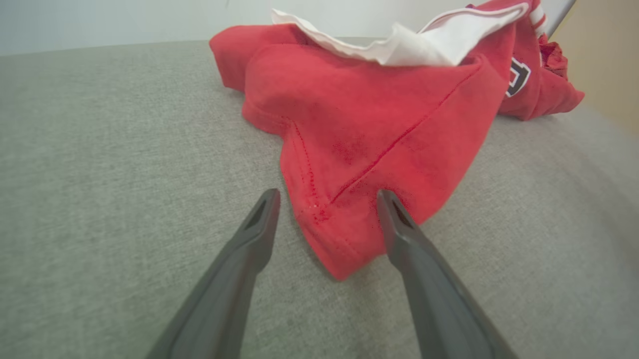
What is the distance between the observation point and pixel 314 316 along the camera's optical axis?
9.7 cm

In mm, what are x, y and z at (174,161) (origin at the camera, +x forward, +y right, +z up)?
(127, -77, 14)

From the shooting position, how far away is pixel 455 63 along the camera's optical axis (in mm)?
112

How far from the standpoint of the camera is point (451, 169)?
0.111 metres

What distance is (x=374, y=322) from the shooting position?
0.101m

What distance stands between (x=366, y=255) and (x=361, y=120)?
0.198 feet

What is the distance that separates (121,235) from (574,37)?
1449mm

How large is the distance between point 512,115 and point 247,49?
30.8 centimetres

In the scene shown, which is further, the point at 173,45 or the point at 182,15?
the point at 182,15

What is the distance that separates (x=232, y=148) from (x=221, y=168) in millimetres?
17

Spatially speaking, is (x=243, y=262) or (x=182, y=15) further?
(x=182, y=15)

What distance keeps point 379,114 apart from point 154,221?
0.111 meters

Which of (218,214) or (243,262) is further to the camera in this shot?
(218,214)

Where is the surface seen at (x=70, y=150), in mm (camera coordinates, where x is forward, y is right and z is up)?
(118, -129, 20)

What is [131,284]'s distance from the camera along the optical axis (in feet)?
0.288

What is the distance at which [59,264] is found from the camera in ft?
0.282

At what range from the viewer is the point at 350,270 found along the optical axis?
106mm

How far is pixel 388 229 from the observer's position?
9.1 cm

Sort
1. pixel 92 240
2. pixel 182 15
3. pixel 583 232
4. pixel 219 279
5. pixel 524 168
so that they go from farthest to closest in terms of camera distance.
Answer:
1. pixel 182 15
2. pixel 524 168
3. pixel 583 232
4. pixel 92 240
5. pixel 219 279

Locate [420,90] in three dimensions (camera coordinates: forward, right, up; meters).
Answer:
(0.108, 0.046, 0.045)

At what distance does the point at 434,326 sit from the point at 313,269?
5.7 centimetres

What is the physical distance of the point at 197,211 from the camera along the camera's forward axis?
0.367 ft

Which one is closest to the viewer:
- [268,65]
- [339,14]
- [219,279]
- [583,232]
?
[219,279]
